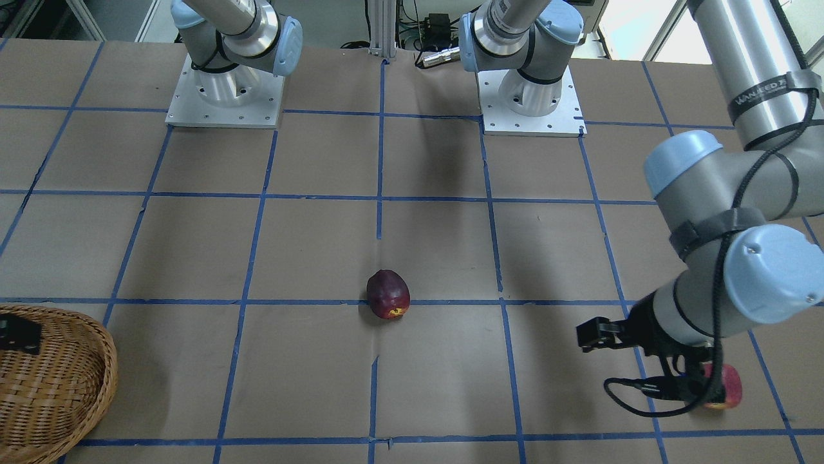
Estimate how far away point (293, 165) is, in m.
1.004
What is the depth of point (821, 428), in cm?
77.3
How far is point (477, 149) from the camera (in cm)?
104.8
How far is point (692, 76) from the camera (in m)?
1.216
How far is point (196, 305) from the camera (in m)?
0.831
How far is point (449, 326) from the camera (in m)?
0.833
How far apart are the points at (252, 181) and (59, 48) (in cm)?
68.7
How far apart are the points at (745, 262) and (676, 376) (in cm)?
16.9
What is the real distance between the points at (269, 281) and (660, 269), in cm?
78.3
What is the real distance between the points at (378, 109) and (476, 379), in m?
0.671
